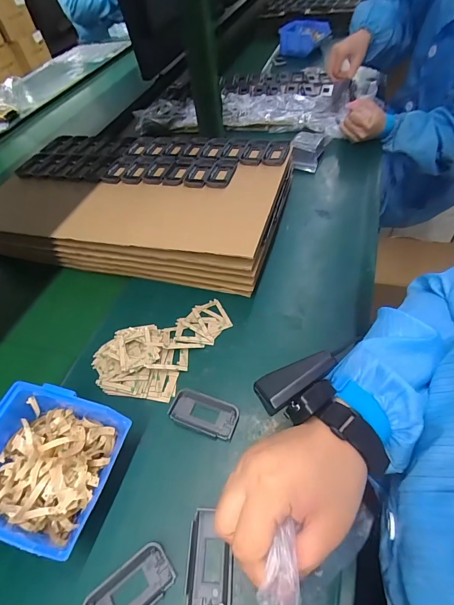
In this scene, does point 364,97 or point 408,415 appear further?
point 364,97

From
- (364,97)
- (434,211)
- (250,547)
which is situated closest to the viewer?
(250,547)

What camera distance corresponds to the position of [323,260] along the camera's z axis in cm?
51.4

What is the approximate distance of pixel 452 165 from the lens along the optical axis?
678mm

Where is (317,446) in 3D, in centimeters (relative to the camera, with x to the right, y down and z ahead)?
(6.6, 10.6, 24.7)

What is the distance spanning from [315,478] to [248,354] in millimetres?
205

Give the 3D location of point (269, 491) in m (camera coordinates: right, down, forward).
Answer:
(0.028, 0.124, 0.220)

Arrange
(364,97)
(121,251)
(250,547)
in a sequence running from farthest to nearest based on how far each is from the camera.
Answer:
(364,97)
(121,251)
(250,547)

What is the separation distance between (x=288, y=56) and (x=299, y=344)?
991 millimetres

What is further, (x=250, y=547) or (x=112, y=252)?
(x=112, y=252)

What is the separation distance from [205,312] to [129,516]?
0.816 ft

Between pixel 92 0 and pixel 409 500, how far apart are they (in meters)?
2.399

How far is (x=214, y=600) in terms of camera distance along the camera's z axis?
27.8 cm

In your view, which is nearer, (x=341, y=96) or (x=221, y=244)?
(x=221, y=244)

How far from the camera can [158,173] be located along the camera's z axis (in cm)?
58.8

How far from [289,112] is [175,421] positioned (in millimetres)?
720

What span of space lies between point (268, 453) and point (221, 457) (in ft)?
0.400

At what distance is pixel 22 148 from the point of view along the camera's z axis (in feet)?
3.139

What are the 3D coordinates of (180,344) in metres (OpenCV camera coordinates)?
(-0.060, 0.054, 0.433)

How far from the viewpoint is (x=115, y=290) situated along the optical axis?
546 mm

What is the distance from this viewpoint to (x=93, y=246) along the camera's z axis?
0.505 meters

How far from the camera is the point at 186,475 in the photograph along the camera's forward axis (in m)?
0.344

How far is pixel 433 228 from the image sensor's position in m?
1.460
